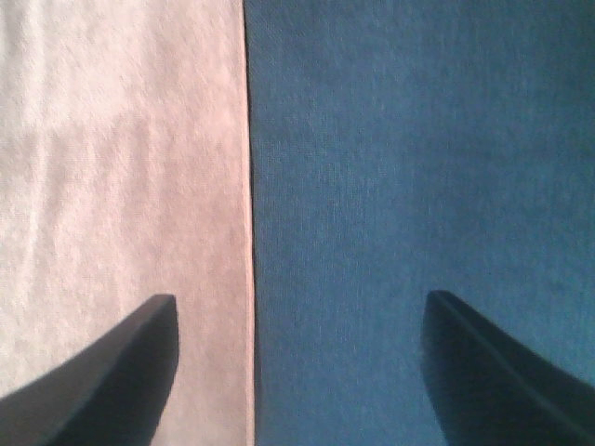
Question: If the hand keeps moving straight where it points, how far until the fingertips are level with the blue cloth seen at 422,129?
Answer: Approximately 6.0 inches.

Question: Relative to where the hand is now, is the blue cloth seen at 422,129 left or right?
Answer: That's right.

